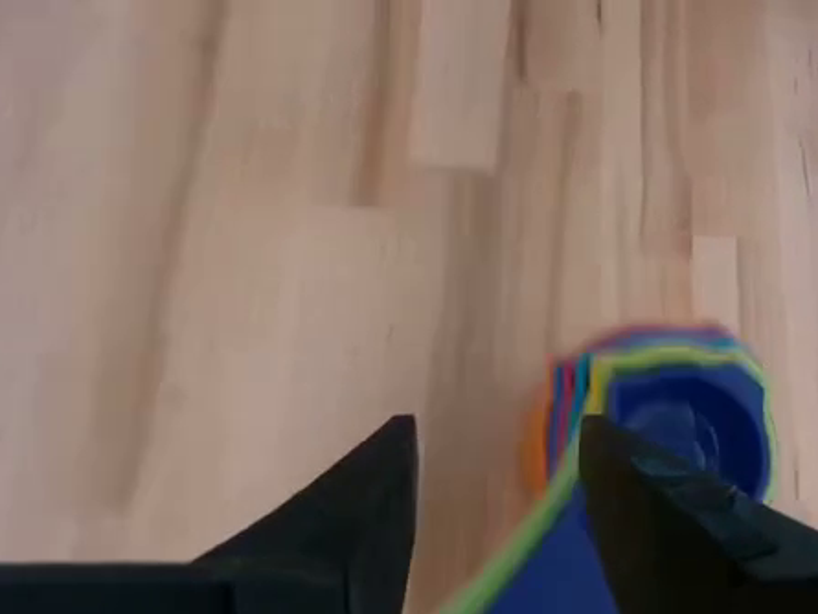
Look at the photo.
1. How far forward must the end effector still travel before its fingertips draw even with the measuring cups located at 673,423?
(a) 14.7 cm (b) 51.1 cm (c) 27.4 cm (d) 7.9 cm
d
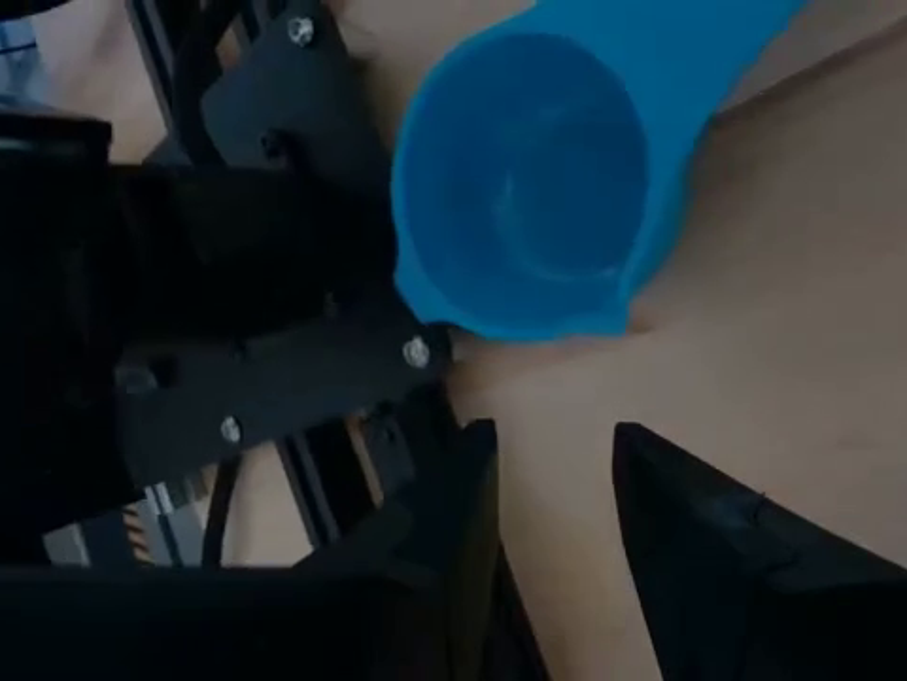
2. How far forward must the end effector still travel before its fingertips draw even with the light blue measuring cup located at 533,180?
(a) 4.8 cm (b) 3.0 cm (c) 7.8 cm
c
